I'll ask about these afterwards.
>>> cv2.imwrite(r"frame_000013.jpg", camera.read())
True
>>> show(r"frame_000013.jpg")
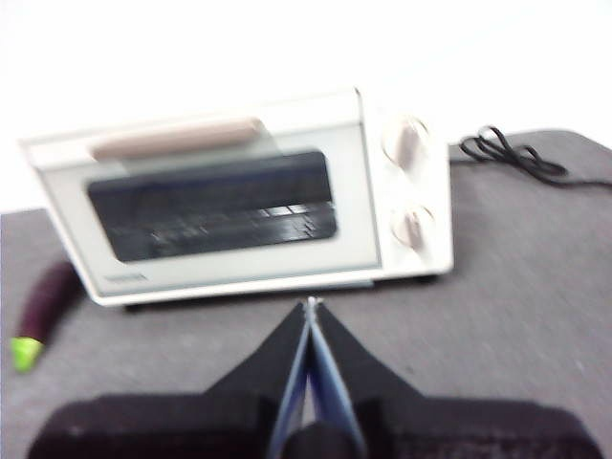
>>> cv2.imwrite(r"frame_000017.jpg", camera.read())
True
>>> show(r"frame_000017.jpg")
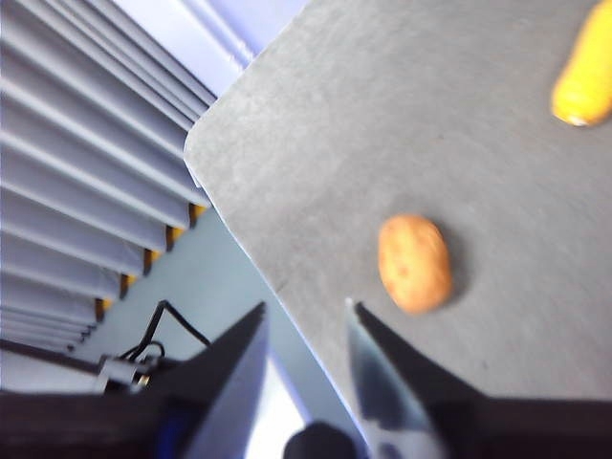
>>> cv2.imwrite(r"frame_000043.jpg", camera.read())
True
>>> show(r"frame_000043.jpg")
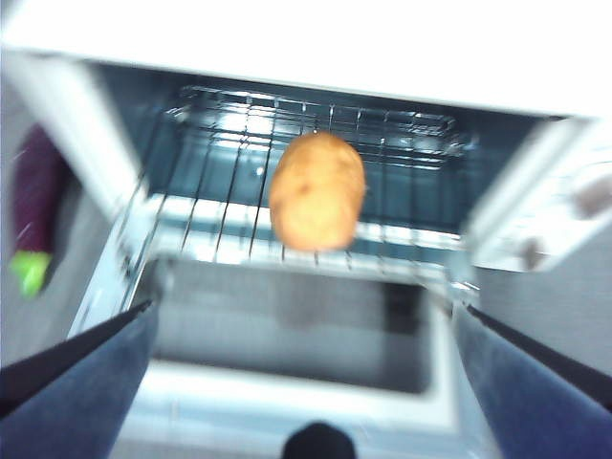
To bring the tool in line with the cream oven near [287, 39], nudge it left.
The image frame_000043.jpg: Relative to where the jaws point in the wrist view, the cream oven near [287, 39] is 0.082 m up.
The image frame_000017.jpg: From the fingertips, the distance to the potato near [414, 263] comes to 0.252 m.
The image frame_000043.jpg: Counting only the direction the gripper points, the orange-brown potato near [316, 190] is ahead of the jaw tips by 0.134 m.
